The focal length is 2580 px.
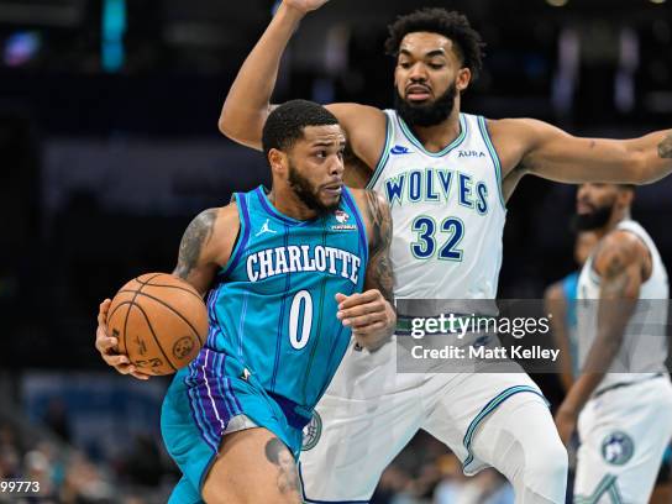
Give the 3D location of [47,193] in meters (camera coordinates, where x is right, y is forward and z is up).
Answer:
(-4.58, 40.99, 0.93)

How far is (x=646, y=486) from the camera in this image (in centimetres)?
1576

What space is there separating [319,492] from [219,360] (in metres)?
1.89

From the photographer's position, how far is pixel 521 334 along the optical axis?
46.1ft

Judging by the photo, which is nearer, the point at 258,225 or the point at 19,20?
the point at 258,225

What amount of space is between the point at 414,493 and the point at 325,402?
46.3 feet

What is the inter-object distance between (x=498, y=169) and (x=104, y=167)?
27.5 meters

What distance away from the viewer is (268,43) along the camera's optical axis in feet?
42.3

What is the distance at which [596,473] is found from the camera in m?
15.7

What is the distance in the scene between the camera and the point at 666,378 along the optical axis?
634 inches

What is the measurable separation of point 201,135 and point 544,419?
28478 millimetres

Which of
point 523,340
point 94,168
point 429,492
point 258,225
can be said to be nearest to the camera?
point 258,225

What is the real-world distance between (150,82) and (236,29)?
7015 mm

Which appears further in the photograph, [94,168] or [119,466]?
[94,168]

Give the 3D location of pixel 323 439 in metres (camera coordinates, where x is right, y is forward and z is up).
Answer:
(-0.07, 13.40, -0.97)

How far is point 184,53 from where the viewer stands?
44.0m

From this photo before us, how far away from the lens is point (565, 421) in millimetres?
14824

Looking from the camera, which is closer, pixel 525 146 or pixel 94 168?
pixel 525 146

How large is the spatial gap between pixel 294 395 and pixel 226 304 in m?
0.55

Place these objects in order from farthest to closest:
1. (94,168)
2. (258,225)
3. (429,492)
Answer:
1. (94,168)
2. (429,492)
3. (258,225)

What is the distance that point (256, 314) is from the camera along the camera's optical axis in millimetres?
11812

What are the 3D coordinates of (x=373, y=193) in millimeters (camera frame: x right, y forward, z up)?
(185, 12712, 289)

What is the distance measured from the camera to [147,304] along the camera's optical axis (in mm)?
11154
